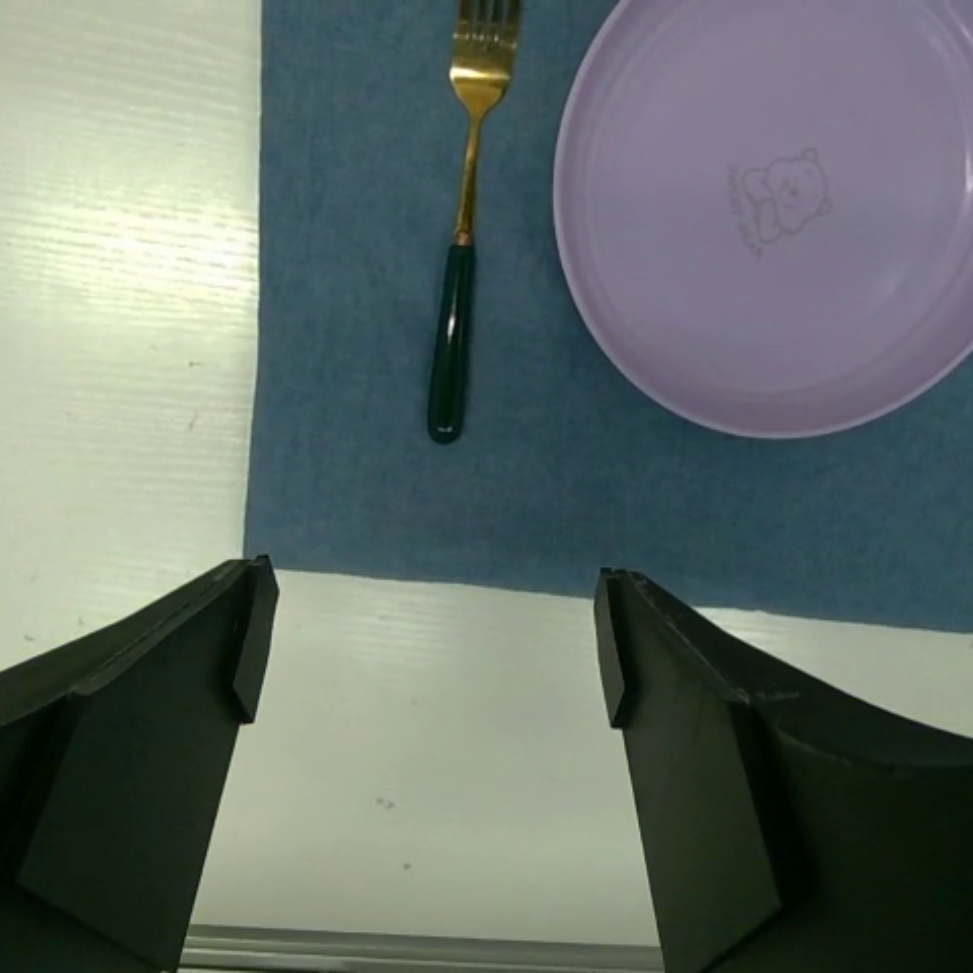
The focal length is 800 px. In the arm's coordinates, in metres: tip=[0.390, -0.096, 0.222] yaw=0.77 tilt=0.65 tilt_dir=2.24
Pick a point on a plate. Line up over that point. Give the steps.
Plate: pixel (807, 187)
Spot straight below the gripper: (418, 425)
Error right in the image: about 0.162 m
Error up in the image: about 0.099 m
Image right, in the arm's axes = (cos(yaw), sin(yaw)) = (cos(0.77), sin(0.77)) = (0.718, 0.696)
Image up, in the arm's axes = (-sin(yaw), cos(yaw)) = (-0.696, 0.718)
Move = error right * image right + error up * image up = 0.162 * (0.718, 0.696) + 0.099 * (-0.696, 0.718) = (0.047, 0.184) m
New position = tip + move = (0.390, -0.096) + (0.047, 0.184) = (0.437, 0.088) m
Distance to move = sqrt(0.047^2 + 0.184^2) = 0.190 m
Already lined up (within 0.02 m)? 0.190 >= 0.02, so no
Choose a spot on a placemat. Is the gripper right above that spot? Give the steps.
Placemat: pixel (892, 521)
Spot straight below the gripper: (418, 425)
Error right in the image: about 0.221 m
Error up in the image: about -0.048 m
Image right, in the arm's axes = (cos(yaw), sin(yaw)) = (cos(0.77), sin(0.77)) = (0.718, 0.696)
Image up, in the arm's axes = (-sin(yaw), cos(yaw)) = (-0.696, 0.718)
Move = error right * image right + error up * image up = 0.221 * (0.718, 0.696) + (-0.048) * (-0.696, 0.718) = (0.192, 0.119) m
New position = tip + move = (0.390, -0.096) + (0.192, 0.119) = (0.582, 0.023) m
Distance to move = sqrt(0.192^2 + 0.119^2) = 0.226 m
Lined up (within 0.02 m)? 0.226 >= 0.02, so no
